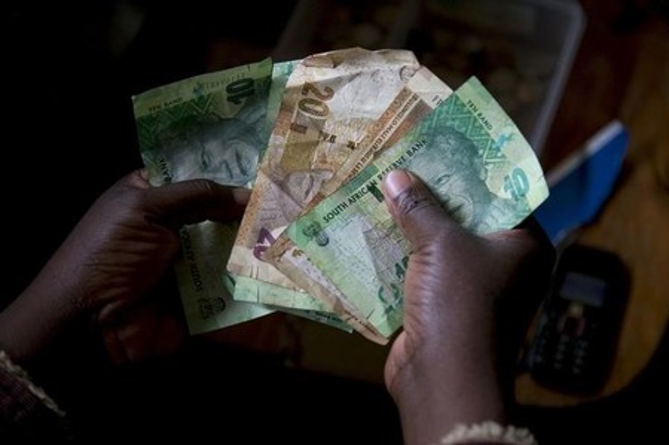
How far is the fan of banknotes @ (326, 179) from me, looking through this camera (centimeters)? 70.9 cm
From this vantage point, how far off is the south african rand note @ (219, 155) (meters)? 0.717 m
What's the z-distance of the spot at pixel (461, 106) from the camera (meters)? 0.679 m
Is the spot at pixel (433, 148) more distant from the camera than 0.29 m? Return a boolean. True
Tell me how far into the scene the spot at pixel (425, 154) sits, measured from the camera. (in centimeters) 68.3 cm
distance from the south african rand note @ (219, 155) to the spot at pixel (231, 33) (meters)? 0.234 m
